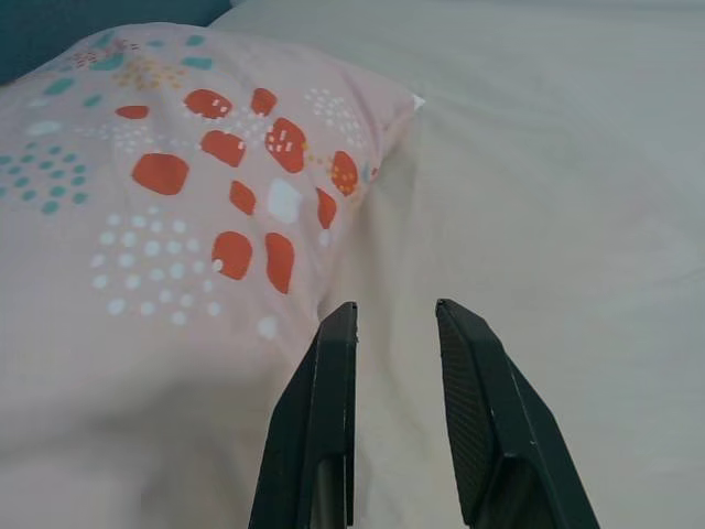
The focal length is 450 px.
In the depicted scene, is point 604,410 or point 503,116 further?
point 503,116

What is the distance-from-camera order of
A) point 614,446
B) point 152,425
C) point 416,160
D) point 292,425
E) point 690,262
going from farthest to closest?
1. point 416,160
2. point 690,262
3. point 614,446
4. point 152,425
5. point 292,425

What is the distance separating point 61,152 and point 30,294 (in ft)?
0.287

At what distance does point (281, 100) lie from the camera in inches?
13.07

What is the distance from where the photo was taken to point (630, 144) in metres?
0.458

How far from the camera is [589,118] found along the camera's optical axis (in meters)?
0.495

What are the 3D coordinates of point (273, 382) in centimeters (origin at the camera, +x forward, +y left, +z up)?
(22.1, 4.0, -6.3)

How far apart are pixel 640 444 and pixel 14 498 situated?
314mm

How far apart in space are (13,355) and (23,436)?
3.2 centimetres

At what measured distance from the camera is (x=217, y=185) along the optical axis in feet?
0.798

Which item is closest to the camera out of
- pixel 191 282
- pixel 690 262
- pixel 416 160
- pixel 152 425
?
pixel 152 425

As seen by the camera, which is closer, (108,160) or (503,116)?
(108,160)

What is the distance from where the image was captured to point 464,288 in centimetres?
35.7

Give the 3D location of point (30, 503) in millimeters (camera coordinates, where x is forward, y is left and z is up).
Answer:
(154, 113, -86)

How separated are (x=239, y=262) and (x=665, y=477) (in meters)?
0.270

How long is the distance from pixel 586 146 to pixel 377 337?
0.317 meters

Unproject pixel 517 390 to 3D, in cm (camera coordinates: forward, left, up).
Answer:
(7.6, -2.8, -2.3)

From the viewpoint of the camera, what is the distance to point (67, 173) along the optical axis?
0.221 metres

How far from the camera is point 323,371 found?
8.0cm

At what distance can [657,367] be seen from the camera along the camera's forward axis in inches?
11.77

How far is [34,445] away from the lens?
16.1 cm

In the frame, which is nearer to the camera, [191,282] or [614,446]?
[191,282]

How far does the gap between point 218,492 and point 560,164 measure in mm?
420
